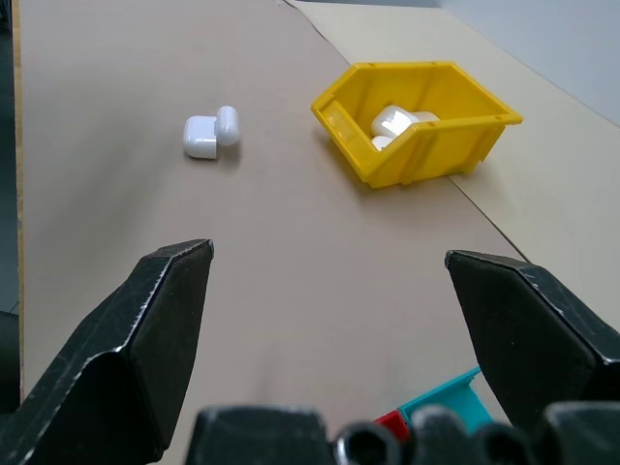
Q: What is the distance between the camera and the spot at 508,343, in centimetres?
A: 7.5 centimetres
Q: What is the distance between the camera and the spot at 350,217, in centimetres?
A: 32.3 centimetres
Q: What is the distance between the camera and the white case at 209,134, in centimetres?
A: 33.5 centimetres
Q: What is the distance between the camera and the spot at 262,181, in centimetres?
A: 33.4 centimetres
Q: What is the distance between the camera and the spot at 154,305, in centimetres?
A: 6.3 centimetres
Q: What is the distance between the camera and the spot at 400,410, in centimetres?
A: 19.5 centimetres
